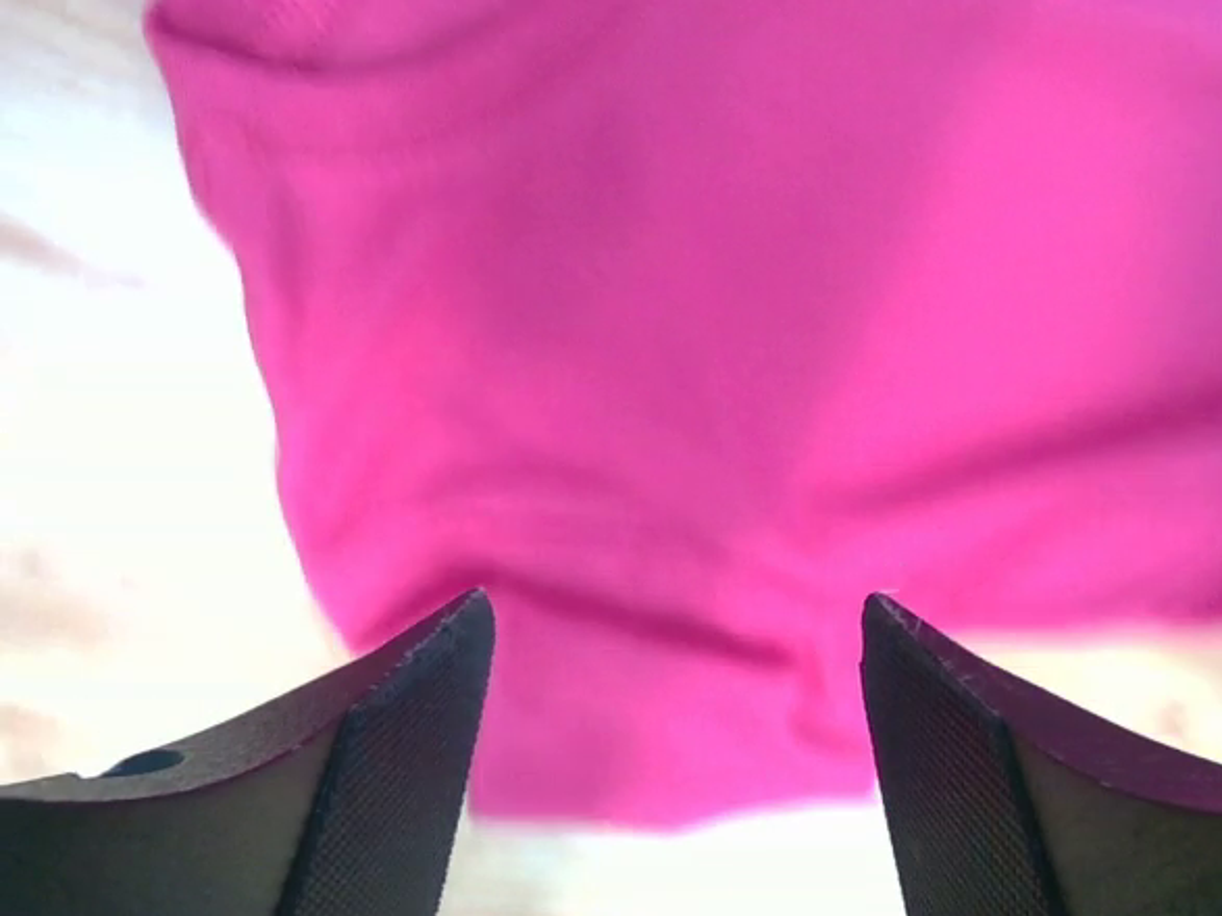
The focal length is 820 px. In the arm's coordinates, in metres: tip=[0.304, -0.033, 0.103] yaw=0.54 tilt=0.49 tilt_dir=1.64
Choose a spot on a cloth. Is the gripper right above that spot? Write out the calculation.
Cloth: at (688, 323)
Going straight down, the gripper lands at: (595, 430)
Gap right in the image ≈ 0.028 m
Gap up in the image ≈ 0.031 m
Image right, in the arm's axes = (cos(yaw), sin(yaw)) = (cos(0.54), sin(0.54)) = (0.858, 0.514)
Image up, in the arm's axes = (-sin(yaw), cos(yaw)) = (-0.514, 0.858)
Move = gap right × image right + gap up × image up = 0.028 × (0.858, 0.514) + 0.031 × (-0.514, 0.858) = (0.008, 0.041) m
Goal = tip + move = (0.304, -0.033) + (0.008, 0.041) = (0.312, 0.008) m
Distance to move = √(0.008² + 0.041²) = 0.042 m
Lined up (within 0.02 m)? 0.042 ≥ 0.02, so no
